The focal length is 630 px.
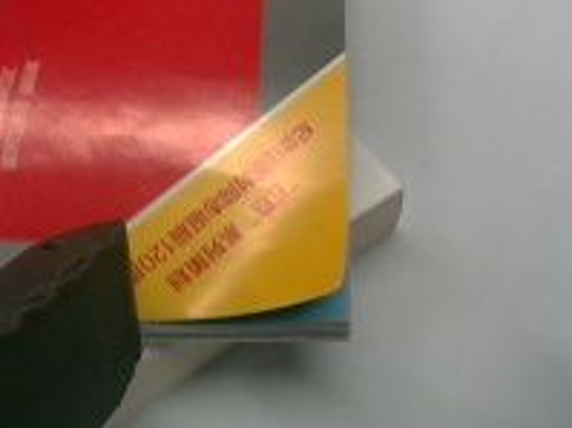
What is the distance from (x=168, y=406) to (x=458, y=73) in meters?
0.10

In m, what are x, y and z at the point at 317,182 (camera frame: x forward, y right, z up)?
(0.106, 0.006, 0.005)

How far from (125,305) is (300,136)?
4.3 centimetres

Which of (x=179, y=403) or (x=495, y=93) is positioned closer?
(x=179, y=403)

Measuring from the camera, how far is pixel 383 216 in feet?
0.40

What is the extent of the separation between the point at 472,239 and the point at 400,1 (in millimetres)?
72

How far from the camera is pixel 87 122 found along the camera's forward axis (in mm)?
114

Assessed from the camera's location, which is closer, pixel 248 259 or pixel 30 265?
pixel 30 265

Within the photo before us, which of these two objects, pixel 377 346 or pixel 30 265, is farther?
pixel 377 346

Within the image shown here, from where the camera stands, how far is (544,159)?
13.7 centimetres

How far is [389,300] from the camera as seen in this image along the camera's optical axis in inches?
4.93

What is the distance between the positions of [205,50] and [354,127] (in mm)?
42

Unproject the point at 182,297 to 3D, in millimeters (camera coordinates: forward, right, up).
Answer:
(96, -15, -12)

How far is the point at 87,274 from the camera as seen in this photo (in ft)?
0.25

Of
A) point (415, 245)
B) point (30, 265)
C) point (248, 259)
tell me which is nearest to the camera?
point (30, 265)

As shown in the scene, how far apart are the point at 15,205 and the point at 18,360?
0.136 ft

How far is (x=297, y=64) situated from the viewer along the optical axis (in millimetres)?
116

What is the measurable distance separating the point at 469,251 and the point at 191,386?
0.06 metres

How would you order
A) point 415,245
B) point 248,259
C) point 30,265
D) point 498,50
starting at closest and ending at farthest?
point 30,265 < point 248,259 < point 415,245 < point 498,50

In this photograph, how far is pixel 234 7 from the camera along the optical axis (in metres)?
0.12

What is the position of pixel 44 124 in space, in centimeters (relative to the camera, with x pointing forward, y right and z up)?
(11.4, -4.1, 1.5)

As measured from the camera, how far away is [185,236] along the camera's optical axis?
104 millimetres

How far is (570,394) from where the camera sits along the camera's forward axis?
113 millimetres
